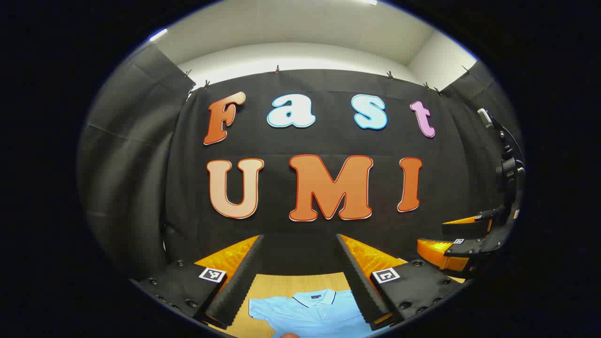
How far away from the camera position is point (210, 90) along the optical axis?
2.665ft

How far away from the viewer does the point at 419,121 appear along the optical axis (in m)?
0.637

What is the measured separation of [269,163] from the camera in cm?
63.4

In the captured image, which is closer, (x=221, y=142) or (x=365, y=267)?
(x=365, y=267)

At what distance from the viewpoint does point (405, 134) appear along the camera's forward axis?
25.16 inches

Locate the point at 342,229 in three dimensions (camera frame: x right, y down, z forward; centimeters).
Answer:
(18.3, 28.9, 60.8)

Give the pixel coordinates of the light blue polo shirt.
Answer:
(314, 312)

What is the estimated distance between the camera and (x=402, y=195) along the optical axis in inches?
23.07

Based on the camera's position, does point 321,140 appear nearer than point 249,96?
Yes

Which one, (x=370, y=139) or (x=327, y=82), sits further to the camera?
(x=327, y=82)

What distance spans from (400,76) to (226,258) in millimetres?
1467

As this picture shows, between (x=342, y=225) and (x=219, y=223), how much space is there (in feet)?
1.902

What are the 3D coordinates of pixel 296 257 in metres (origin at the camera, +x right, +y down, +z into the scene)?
(-0.024, 0.451, 0.604)

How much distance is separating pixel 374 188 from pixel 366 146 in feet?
0.736

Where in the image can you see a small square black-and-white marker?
(212, 274)

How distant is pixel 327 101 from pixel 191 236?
1109 millimetres

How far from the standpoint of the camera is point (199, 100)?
780mm

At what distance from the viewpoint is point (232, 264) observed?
8.4cm

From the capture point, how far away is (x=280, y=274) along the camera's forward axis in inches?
23.67
